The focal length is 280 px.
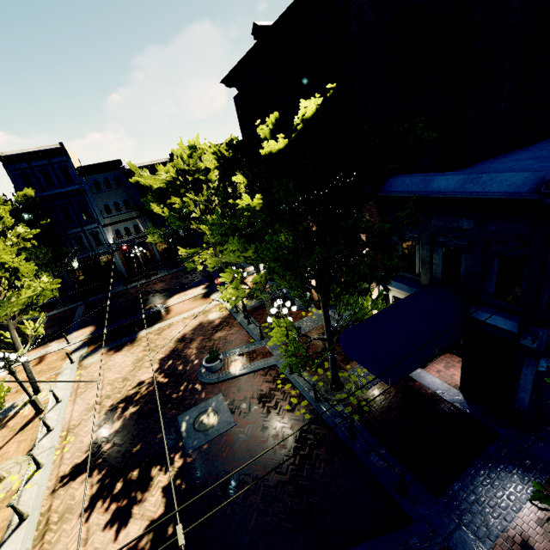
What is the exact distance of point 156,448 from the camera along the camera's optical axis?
35.4 feet

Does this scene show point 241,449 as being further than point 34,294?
No

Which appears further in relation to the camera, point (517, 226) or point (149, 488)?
point (149, 488)

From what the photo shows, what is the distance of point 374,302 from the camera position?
31.4ft

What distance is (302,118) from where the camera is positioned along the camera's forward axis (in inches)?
257

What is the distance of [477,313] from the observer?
850 cm

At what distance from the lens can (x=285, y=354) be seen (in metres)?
9.41

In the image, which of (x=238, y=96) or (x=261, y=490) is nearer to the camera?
(x=261, y=490)

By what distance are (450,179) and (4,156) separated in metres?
34.8

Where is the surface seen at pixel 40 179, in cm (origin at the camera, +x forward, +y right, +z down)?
(2669, -2273, -930)

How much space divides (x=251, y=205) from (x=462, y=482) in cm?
958

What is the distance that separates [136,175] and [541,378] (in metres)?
29.8

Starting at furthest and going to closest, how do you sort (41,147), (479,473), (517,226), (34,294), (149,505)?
1. (41,147)
2. (34,294)
3. (149,505)
4. (479,473)
5. (517,226)

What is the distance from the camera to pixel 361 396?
35.9 ft

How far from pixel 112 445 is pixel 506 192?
626 inches

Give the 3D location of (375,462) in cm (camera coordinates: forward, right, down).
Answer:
(860, 316, 587)

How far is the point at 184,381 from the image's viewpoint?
14.0 meters

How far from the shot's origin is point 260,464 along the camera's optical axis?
941 cm

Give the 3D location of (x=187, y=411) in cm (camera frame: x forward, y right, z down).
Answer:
(1216, -386, 603)

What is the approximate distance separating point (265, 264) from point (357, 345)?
367 cm

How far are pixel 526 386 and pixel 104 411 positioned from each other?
1679 centimetres

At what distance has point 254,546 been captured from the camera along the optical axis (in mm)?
7441

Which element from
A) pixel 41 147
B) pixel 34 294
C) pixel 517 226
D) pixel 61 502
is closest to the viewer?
pixel 517 226
